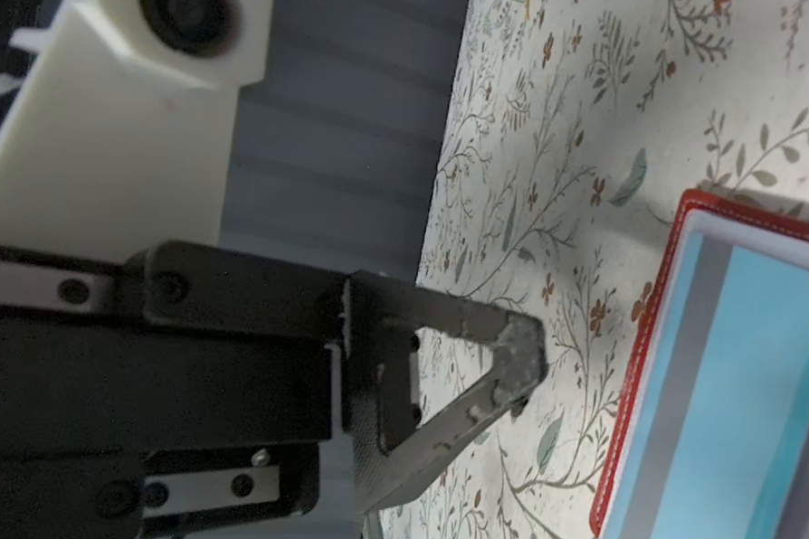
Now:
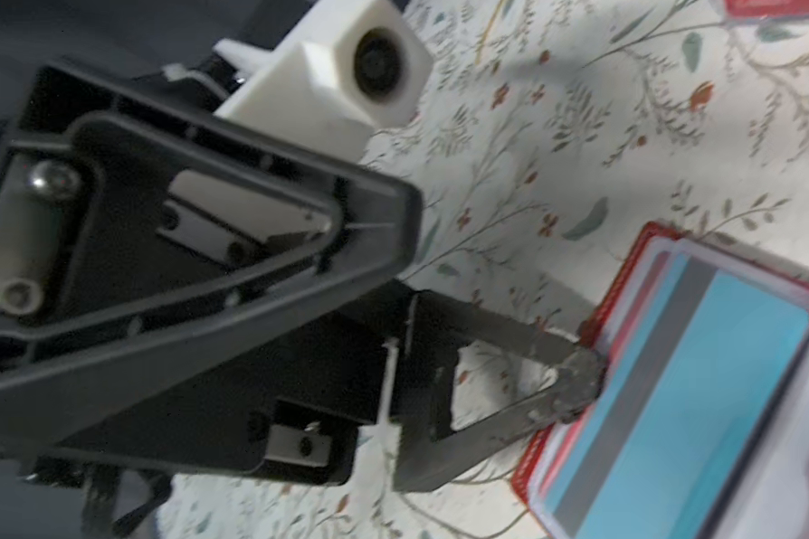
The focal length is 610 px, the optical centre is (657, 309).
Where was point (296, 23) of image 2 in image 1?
moved
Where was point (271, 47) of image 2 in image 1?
moved
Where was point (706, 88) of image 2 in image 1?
out of view
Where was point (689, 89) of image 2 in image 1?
out of view
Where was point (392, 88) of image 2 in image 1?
moved
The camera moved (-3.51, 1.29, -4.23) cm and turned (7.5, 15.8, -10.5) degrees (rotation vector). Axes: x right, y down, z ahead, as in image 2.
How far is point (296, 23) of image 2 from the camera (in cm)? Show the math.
In image 1: it moved, so can't triangulate
Depth: about 17.9 cm
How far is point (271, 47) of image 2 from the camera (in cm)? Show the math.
In image 1: it moved, so can't triangulate
Depth: about 17.8 cm
